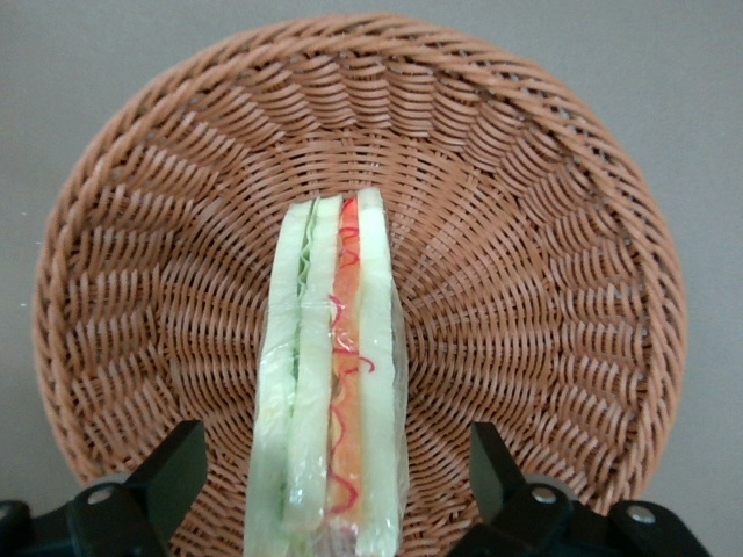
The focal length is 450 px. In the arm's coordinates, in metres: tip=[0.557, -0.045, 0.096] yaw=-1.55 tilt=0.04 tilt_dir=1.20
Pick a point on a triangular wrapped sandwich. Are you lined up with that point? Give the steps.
Triangular wrapped sandwich: pixel (333, 382)
Where the gripper would land: (341, 428)
Offset right in the picture ~ -0.002 m
Offset up in the picture ~ 0.018 m
Picture right, in the arm's axes = (cos(yaw), sin(yaw)) = (cos(-1.55), sin(-1.55)) = (0.021, -1.000)
Picture up, in the arm's axes = (-sin(yaw), cos(yaw)) = (1.000, 0.021)
Move = offset right * picture right + offset up * picture up = -0.002 * (0.021, -1.000) + 0.018 * (1.000, 0.021) = (0.018, 0.002) m
Target = tip + move = (0.557, -0.045) + (0.018, 0.002) = (0.575, -0.043) m
Distance to move = sqrt(0.018**2 + 0.002**2) = 0.018 m
Lined up (within 0.02 m)? 0.018 < 0.02, so yes
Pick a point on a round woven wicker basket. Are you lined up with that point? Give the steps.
Round woven wicker basket: pixel (547, 290)
Where the gripper would land: (341, 428)
Offset right in the picture ~ 0.100 m
Offset up in the picture ~ 0.037 m
Picture right, in the arm's axes = (cos(yaw), sin(yaw)) = (cos(-1.55), sin(-1.55)) = (0.021, -1.000)
Picture up, in the arm's axes = (-sin(yaw), cos(yaw)) = (1.000, 0.021)
Move = offset right * picture right + offset up * picture up = 0.100 * (0.021, -1.000) + 0.037 * (1.000, 0.021) = (0.039, -0.099) m
Target = tip + move = (0.557, -0.045) + (0.039, -0.099) = (0.596, -0.144) m
Distance to move = sqrt(0.039**2 + (-0.099)**2) = 0.106 m
Lined up (within 0.02 m)? 0.106 >= 0.02, so no
